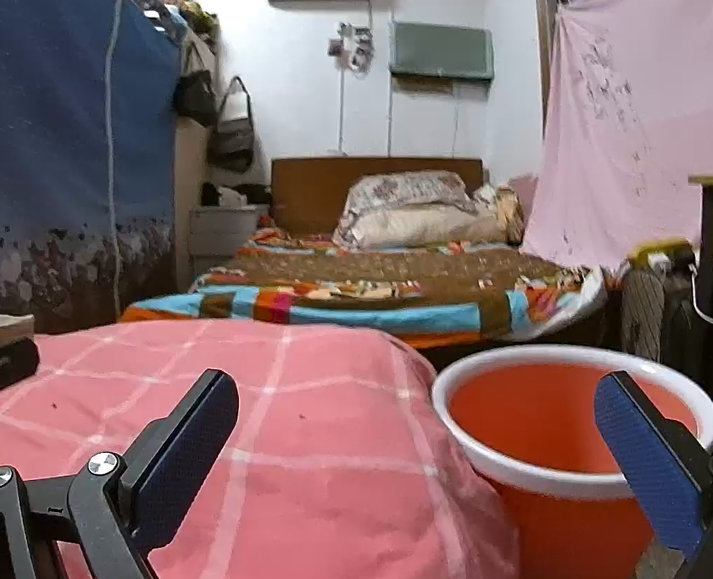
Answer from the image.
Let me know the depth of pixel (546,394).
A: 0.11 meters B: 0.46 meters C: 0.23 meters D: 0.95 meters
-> B
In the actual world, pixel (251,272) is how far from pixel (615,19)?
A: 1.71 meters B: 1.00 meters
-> A
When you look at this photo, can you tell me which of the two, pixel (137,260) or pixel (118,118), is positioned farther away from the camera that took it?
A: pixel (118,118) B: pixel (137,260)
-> B
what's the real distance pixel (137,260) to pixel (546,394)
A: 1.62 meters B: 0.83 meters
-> A
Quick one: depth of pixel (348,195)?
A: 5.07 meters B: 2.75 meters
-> B
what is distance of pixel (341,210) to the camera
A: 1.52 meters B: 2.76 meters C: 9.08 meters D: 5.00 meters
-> B
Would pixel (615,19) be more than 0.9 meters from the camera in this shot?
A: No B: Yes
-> B
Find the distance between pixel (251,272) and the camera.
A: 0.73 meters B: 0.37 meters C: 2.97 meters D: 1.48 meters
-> D
